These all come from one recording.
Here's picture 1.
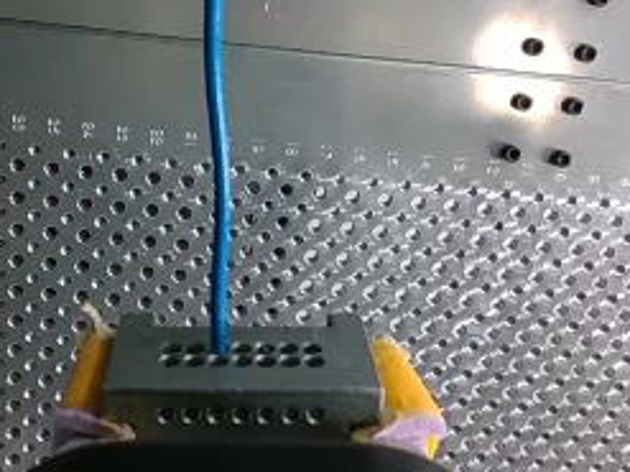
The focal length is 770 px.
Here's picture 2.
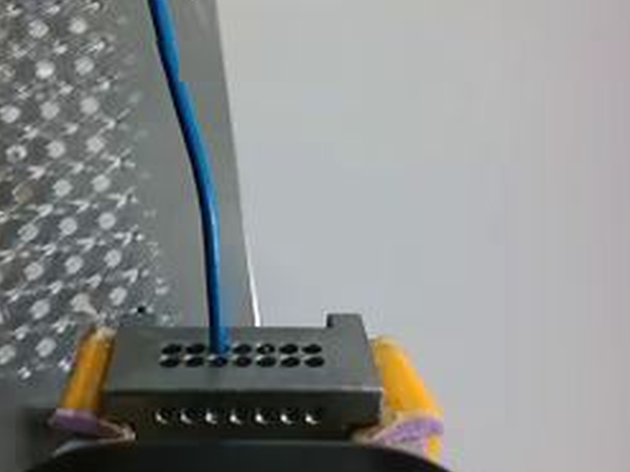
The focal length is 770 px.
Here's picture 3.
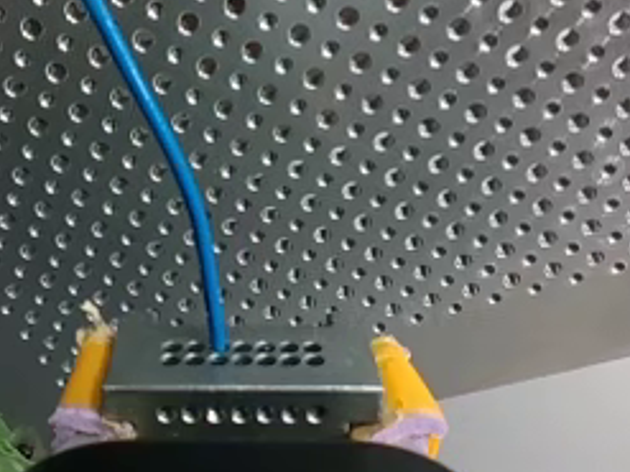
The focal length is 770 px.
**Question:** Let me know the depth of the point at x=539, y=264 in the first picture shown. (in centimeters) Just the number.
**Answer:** 49.0

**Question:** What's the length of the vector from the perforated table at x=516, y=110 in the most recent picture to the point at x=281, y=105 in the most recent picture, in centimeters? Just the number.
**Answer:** 10.0

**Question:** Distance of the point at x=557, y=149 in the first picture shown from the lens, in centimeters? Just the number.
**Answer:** 46.9

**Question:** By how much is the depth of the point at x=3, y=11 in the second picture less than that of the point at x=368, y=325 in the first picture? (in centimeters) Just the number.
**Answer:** 12.1

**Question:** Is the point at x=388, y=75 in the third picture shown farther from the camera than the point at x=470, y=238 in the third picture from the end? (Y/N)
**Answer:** N

